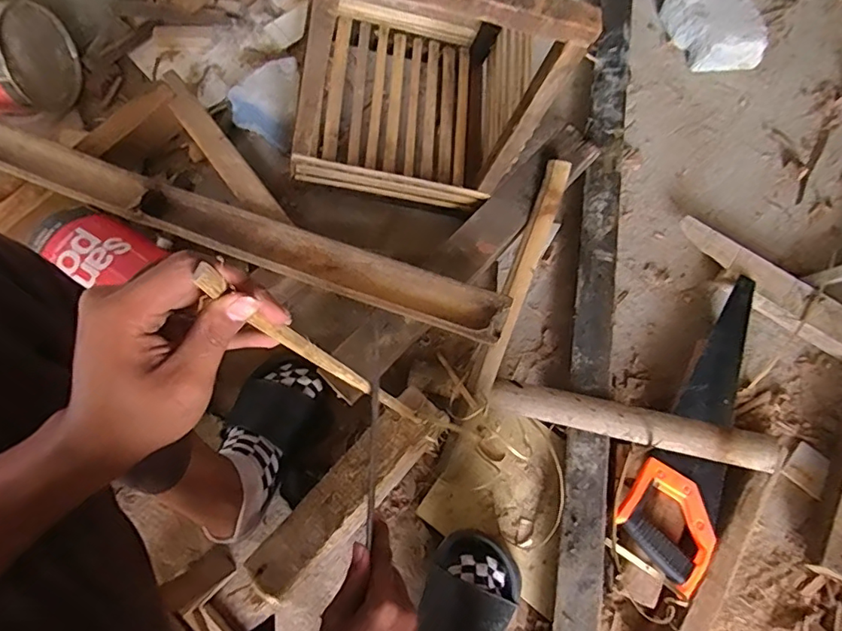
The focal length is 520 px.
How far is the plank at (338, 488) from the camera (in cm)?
68.4
